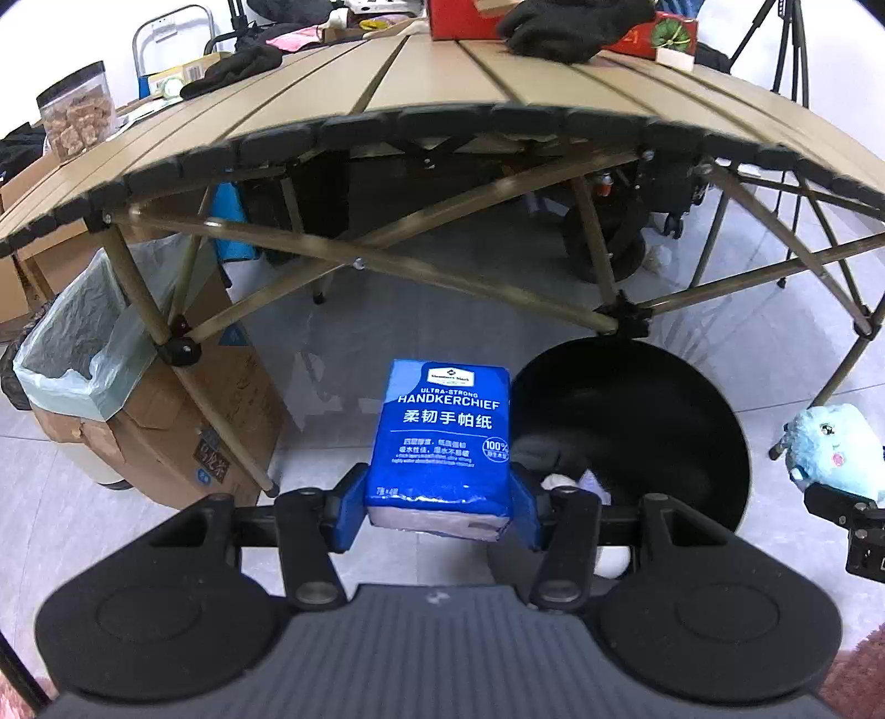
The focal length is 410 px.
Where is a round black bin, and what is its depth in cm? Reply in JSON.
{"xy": [635, 436], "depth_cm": 40.6}
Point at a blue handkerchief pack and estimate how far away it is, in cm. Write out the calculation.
Position in the image: (442, 439)
Edges: (373, 442), (508, 455)
Apparent span = √((508 − 373)² + (455 − 442)²) = 136 px
Actual span ≈ 4.9 cm
Depth = focal length × actual span ÷ apparent span = 410 × 4.9 ÷ 136 = 14.8 cm
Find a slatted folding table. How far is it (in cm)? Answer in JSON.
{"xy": [442, 93], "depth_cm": 13.6}
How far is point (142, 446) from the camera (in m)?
0.33
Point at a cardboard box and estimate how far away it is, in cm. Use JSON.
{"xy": [183, 432], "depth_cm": 37.7}
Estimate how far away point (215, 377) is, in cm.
43.9
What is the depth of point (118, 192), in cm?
13.1
